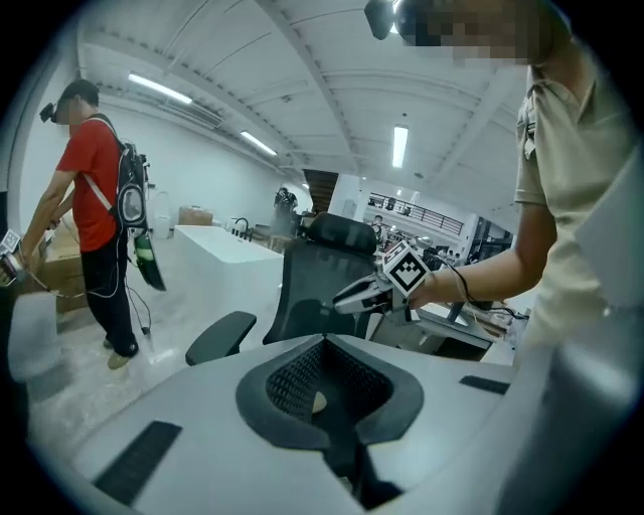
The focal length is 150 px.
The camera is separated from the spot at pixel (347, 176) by 4361 mm.
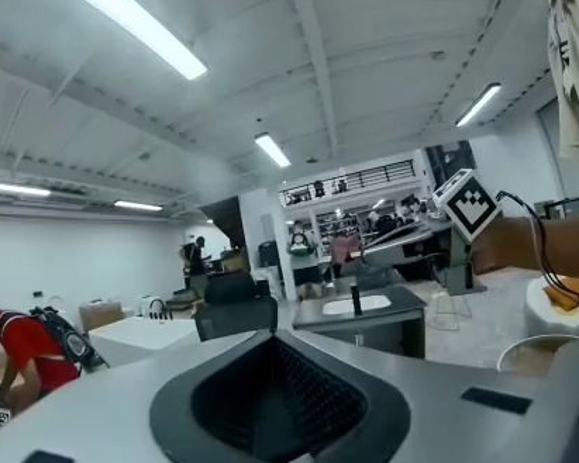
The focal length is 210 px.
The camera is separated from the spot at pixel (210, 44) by 1313 mm.
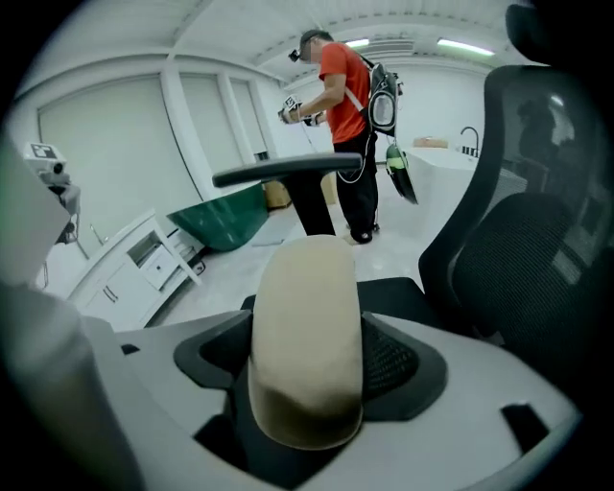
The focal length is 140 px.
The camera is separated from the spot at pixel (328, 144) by 3491 mm.
